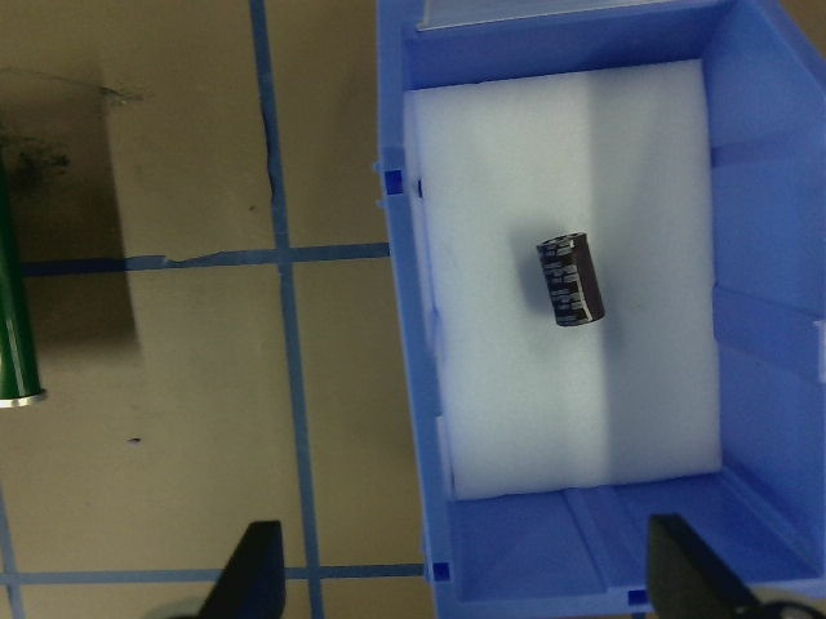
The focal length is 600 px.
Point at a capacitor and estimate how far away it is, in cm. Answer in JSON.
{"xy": [565, 261], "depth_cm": 35.9}
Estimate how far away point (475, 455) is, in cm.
40.6
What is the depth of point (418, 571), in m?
0.442
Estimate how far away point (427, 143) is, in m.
0.380
